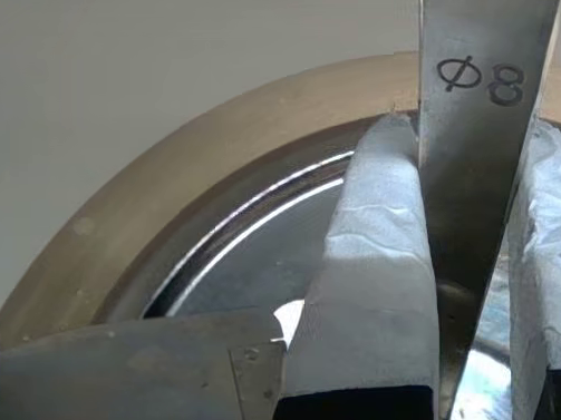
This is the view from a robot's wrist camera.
Query: How far is point [221, 79] from me, looking through this camera (centimetres)? No need to be exact. Tell me briefly.
Result: Maybe 28 cm.
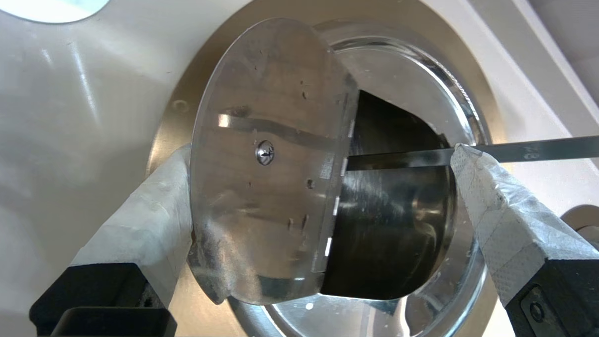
Query: How far is point [376, 333] from me, looking through this camera (centimetres)? No need to be exact. Tell me briefly.
Result: Maybe 21 cm.
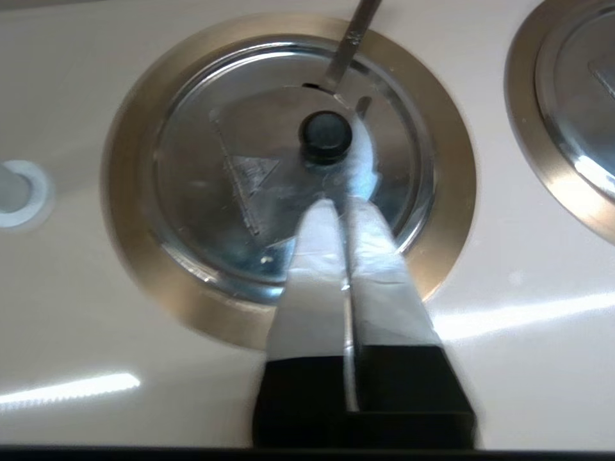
Query: How far is the black knob at [327, 135] from me, looking through this camera (centimetres)? No need to be exact. Tell me briefly.
Result: Maybe 34 cm.
